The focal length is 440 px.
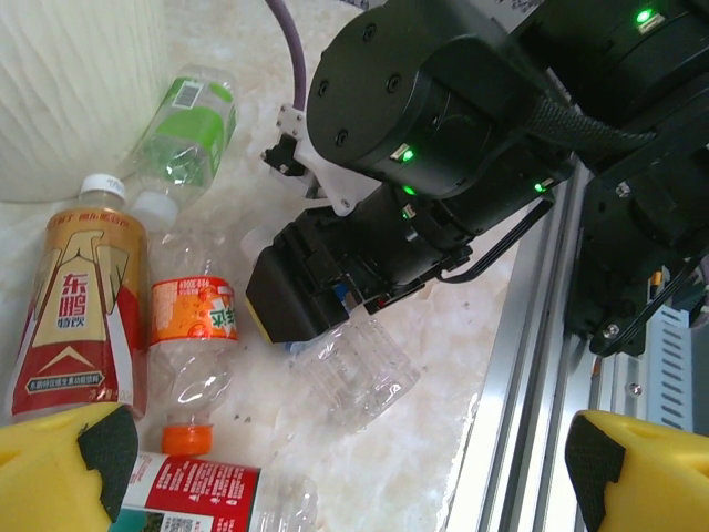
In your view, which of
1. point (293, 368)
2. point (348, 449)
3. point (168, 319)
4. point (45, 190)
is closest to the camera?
point (168, 319)

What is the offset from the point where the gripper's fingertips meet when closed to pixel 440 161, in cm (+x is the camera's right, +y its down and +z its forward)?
(3.4, -7.4, 6.7)

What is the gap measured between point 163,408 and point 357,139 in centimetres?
24.0

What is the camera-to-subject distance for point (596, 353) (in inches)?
14.59

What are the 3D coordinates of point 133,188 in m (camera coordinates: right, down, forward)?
(-0.188, -0.071, 0.382)

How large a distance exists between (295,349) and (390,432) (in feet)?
0.301

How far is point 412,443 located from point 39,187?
35.0 cm

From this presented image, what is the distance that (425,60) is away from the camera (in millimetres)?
134

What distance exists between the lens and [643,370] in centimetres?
37.2

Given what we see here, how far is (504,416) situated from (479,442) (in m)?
0.032

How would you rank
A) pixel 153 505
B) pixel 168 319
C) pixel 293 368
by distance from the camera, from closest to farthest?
pixel 153 505 < pixel 168 319 < pixel 293 368

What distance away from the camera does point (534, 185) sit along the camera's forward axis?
0.634 ft

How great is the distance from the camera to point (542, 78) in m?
0.175

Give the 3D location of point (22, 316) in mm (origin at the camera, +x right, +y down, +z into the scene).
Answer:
(-235, 34, 312)

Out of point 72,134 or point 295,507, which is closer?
point 295,507

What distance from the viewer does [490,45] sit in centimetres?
13.6

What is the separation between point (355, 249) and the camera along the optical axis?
24.7 centimetres

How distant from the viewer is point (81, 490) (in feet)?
0.252

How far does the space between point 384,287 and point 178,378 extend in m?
0.139

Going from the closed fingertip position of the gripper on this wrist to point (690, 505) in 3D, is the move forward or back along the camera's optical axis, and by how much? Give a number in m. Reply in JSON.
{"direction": "back", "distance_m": 0.032}

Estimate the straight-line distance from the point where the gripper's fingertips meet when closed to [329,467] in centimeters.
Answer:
22.7

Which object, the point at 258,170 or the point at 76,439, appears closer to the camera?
the point at 76,439

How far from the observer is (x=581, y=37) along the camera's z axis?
16.9 centimetres

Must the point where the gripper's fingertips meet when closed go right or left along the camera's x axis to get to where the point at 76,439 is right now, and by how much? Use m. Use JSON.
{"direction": "left", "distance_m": 0.048}

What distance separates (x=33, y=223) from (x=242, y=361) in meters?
0.207

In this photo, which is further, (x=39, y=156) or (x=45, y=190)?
(x=45, y=190)

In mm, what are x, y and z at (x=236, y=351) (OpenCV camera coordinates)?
(-82, 61, 325)
